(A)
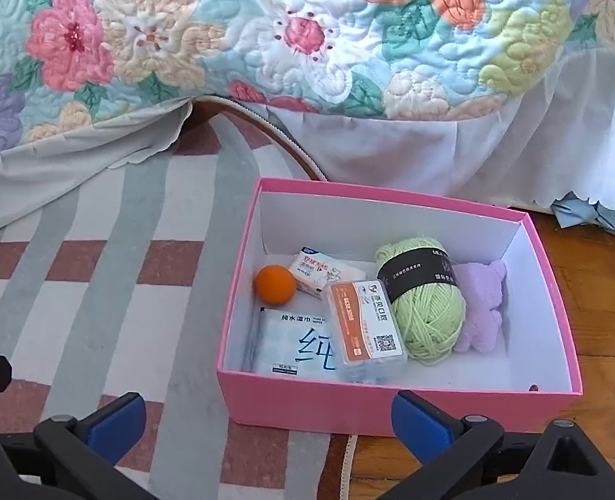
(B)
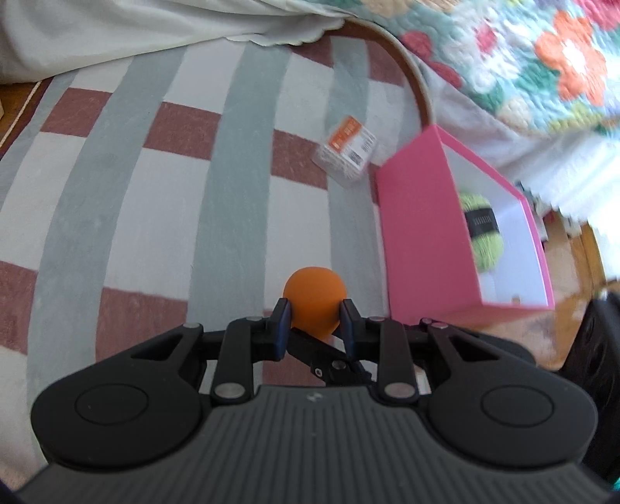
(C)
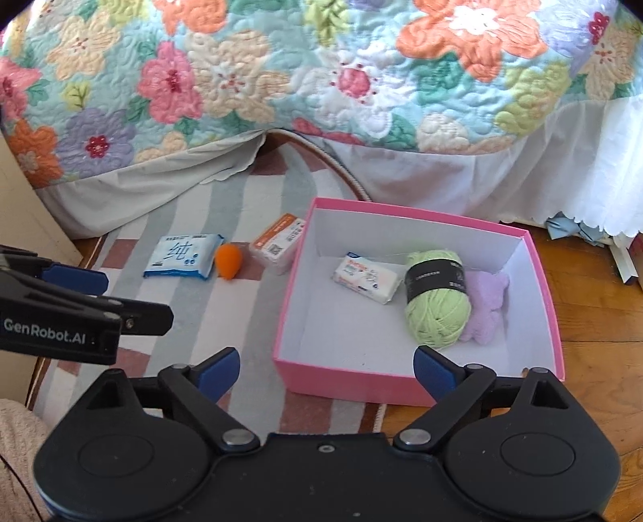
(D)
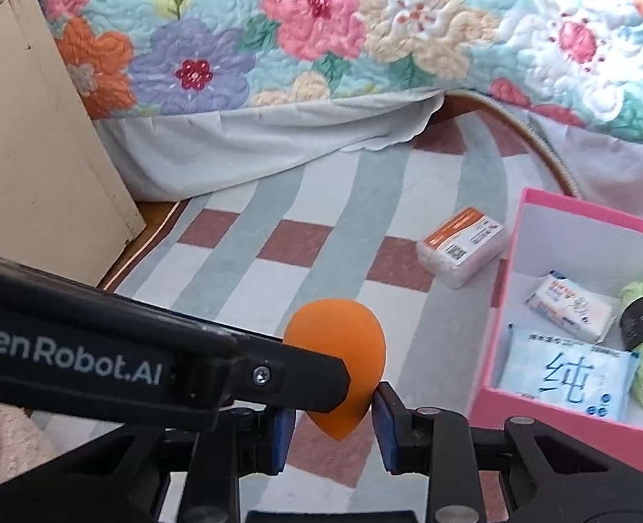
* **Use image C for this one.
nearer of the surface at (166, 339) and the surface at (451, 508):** The surface at (451, 508)
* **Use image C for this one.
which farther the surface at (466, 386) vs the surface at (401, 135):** The surface at (401, 135)
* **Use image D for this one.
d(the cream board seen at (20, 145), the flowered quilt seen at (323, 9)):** 38.2 cm
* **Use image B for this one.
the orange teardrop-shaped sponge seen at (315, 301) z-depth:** 15.5 cm
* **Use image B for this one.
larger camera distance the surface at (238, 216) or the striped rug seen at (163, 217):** The surface at (238, 216)
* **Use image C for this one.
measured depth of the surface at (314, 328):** 37.3 cm
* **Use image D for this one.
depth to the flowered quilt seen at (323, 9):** 44.2 cm
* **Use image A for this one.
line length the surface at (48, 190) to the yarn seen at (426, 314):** 52.4 cm
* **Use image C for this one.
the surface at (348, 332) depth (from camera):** 37.0 cm
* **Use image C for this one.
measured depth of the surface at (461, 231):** 35.0 cm
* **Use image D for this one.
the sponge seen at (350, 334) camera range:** 14.0 cm
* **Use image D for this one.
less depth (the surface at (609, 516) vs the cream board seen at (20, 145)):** The surface at (609, 516)
